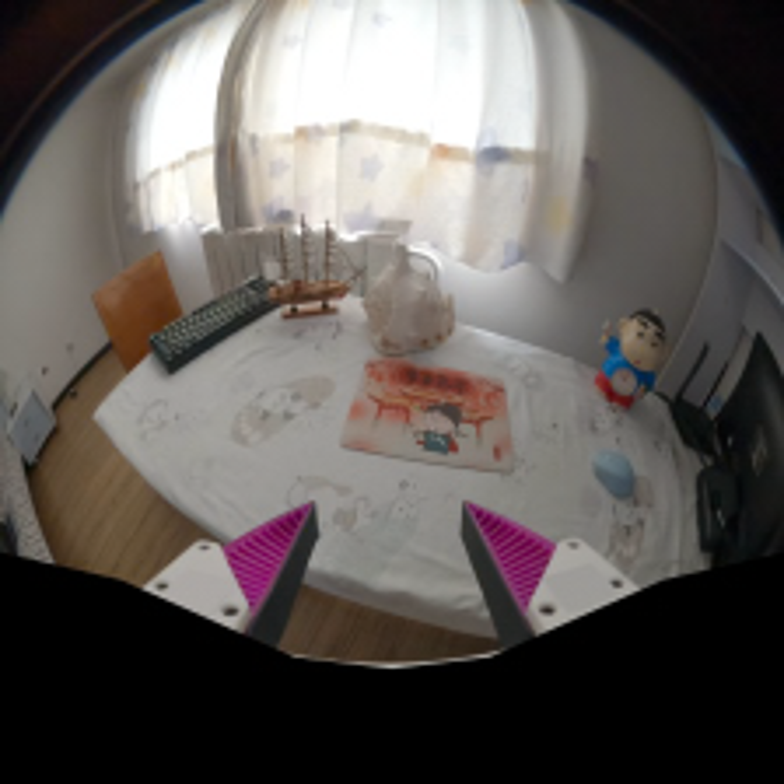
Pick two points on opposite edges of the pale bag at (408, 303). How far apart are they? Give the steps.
True size ≈ 21.0 cm
Endpoints: (399, 246), (417, 353)
Size in the image = √((417 - 399)² + (353 - 246)²) = 109 px
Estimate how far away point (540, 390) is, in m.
0.56
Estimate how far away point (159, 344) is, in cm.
49.5
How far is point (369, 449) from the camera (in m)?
0.43
